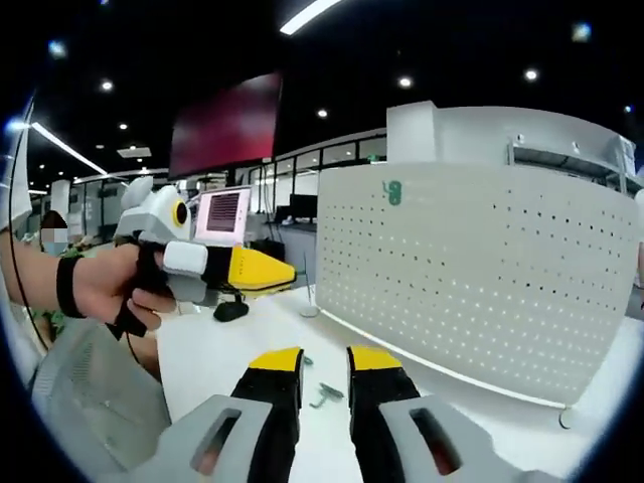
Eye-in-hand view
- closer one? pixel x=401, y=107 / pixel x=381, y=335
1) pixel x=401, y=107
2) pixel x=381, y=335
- 2)
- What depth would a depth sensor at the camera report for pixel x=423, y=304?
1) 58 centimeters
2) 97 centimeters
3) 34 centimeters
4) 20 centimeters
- 3)
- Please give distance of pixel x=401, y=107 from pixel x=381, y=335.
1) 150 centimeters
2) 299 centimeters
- 2)
